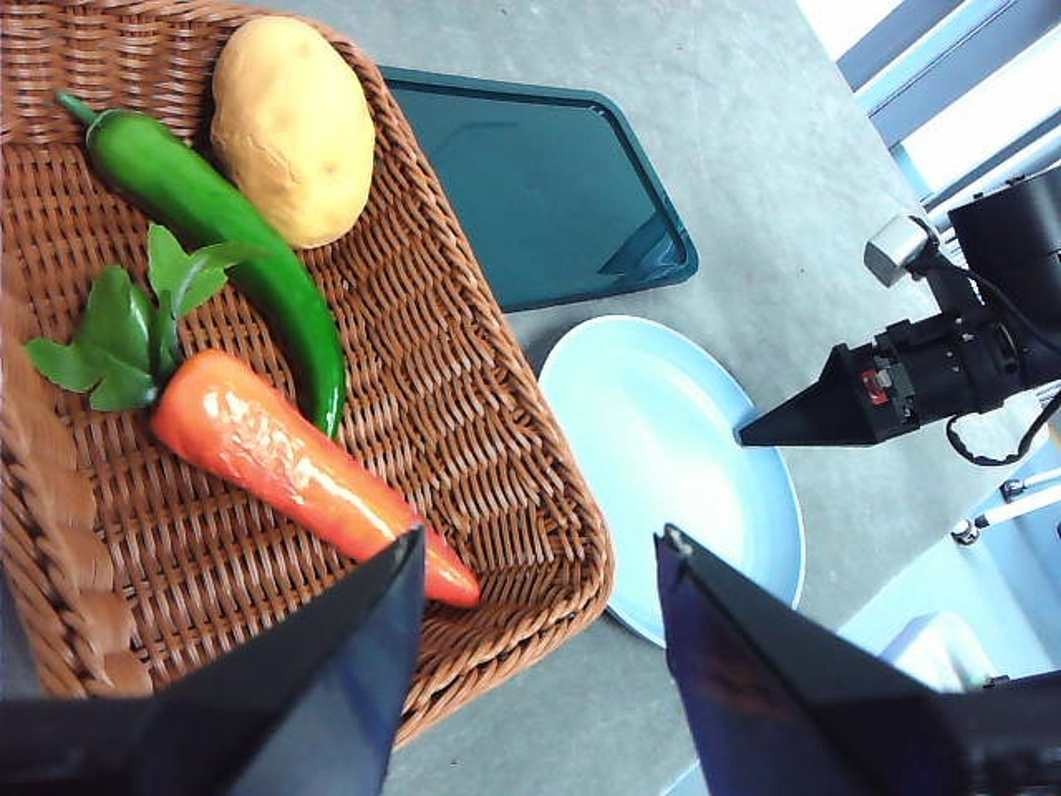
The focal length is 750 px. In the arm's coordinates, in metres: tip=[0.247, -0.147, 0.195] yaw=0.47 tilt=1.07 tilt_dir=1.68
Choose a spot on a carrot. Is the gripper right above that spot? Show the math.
Carrot: at (295, 468)
Where the gripper would land: (255, 731)
Error right in the picture ~ -0.014 m, after correcting for the viewing angle (in raw pixels, the point is right of the landing spot)
Error up in the picture ~ 0.077 m
Picture right, in the arm's axes = (cos(yaw), sin(yaw)) = (cos(0.47), sin(0.47)) = (0.892, 0.453)
Picture up, in the arm's axes = (-sin(yaw), cos(yaw)) = (-0.453, 0.892)
Move = error right * picture right + error up * picture up = -0.014 * (0.892, 0.453) + 0.077 * (-0.453, 0.892) = (-0.047, 0.062) m
New position = tip + move = (0.247, -0.147) + (-0.047, 0.062) = (0.200, -0.085) m
Length of the move = sqrt((-0.047)**2 + 0.062**2) = 0.078 m
Lined up (within 0.02 m)? 0.078 >= 0.02, so no
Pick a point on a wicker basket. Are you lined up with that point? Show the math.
Wicker basket: at (483, 415)
Where the gripper would land: (255, 731)
Error right in the picture ~ 0.060 m
Error up in the picture ~ 0.128 m
Picture right, in the arm's axes = (cos(yaw), sin(yaw)) = (cos(0.47), sin(0.47)) = (0.892, 0.453)
Picture up, in the arm's axes = (-sin(yaw), cos(yaw)) = (-0.453, 0.892)
Move = error right * picture right + error up * picture up = 0.060 * (0.892, 0.453) + 0.128 * (-0.453, 0.892) = (-0.004, 0.141) m
New position = tip + move = (0.247, -0.147) + (-0.004, 0.141) = (0.243, -0.006) m
Length of the move = sqrt((-0.004)**2 + 0.141**2) = 0.141 m
Lined up (within 0.02 m)? 0.141 >= 0.02, so no
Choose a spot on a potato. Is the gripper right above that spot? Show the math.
Potato: at (295, 125)
Where the gripper would land: (255, 731)
Error right in the picture ~ -0.048 m, after correcting for the viewing angle (in raw pixels, the point is right of the landing spot)
Error up in the picture ~ 0.205 m
Picture right, in the arm's axes = (cos(yaw), sin(yaw)) = (cos(0.47), sin(0.47)) = (0.892, 0.453)
Picture up, in the arm's axes = (-sin(yaw), cos(yaw)) = (-0.453, 0.892)
Move = error right * picture right + error up * picture up = -0.048 * (0.892, 0.453) + 0.205 * (-0.453, 0.892) = (-0.136, 0.161) m
New position = tip + move = (0.247, -0.147) + (-0.136, 0.161) = (0.111, 0.014) m
Length of the move = sqrt((-0.136)**2 + 0.161**2) = 0.211 m
Lined up (within 0.02 m)? 0.211 >= 0.02, so no
